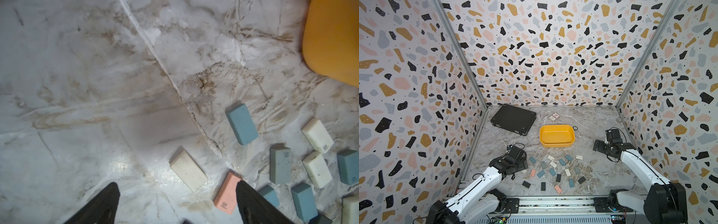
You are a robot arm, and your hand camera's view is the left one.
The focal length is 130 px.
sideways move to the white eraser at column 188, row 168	right by 1.4cm
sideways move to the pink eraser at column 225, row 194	right by 6.1cm
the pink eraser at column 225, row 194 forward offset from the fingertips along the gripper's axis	3.8cm
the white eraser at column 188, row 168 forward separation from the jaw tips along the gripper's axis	5.3cm
